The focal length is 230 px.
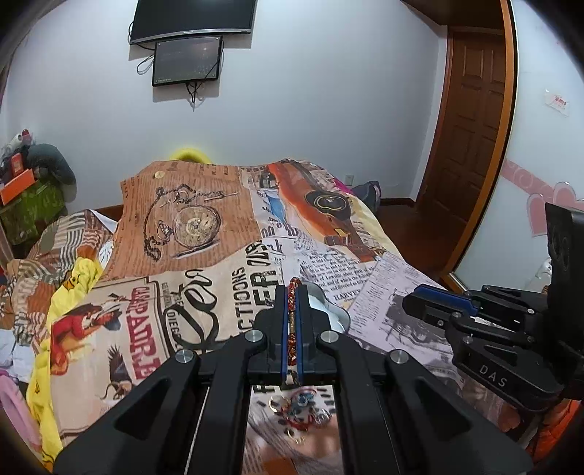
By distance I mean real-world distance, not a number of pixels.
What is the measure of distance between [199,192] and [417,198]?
2136mm

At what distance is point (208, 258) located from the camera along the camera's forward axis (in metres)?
0.479

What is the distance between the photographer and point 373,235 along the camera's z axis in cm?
66.6

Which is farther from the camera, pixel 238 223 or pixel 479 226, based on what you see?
pixel 479 226

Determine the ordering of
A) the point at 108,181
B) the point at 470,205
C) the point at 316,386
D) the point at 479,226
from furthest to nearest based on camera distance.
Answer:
1. the point at 470,205
2. the point at 108,181
3. the point at 479,226
4. the point at 316,386

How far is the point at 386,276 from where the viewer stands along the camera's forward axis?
370 millimetres

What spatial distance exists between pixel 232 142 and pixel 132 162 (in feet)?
2.246

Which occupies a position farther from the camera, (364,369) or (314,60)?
(314,60)

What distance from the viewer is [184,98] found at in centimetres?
104.0

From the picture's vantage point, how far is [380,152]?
1719mm

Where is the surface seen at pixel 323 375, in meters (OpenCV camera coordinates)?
(0.010, 0.047, 0.064)

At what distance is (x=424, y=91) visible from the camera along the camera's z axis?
1.469 metres

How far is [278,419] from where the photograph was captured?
0.531 ft

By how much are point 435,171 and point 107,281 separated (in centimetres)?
235.4

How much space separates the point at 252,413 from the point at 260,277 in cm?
20.4

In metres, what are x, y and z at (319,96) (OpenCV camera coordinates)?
(0.181, -0.940, 1.302)

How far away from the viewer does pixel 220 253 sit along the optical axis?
0.486m
